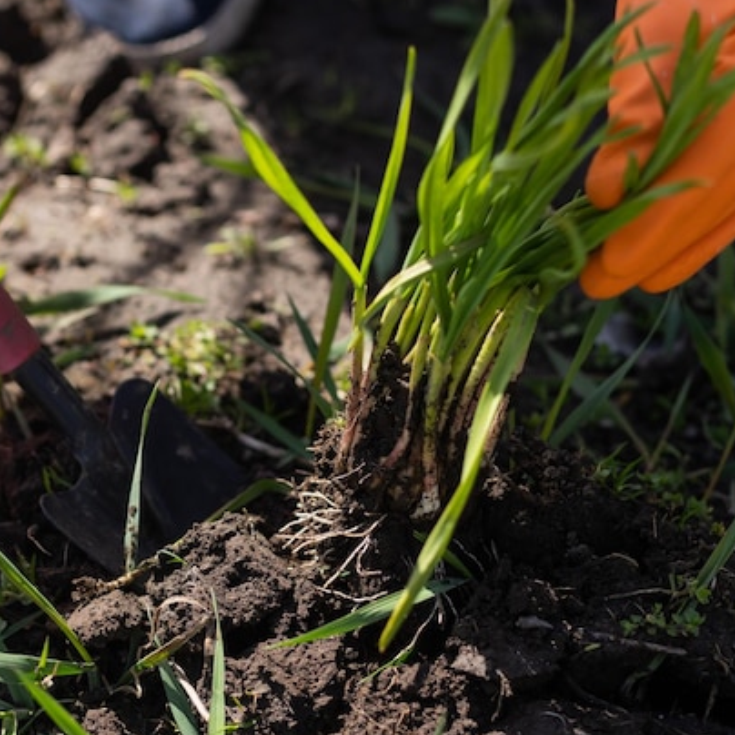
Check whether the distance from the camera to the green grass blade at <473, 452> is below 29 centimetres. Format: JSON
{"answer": false}
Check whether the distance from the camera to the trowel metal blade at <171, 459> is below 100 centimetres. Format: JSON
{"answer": true}
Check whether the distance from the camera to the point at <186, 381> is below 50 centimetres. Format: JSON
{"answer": false}
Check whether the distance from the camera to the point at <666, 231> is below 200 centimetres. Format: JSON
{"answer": true}
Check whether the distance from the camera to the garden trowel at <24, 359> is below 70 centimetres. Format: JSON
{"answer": false}
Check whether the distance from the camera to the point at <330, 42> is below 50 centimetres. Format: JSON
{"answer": false}
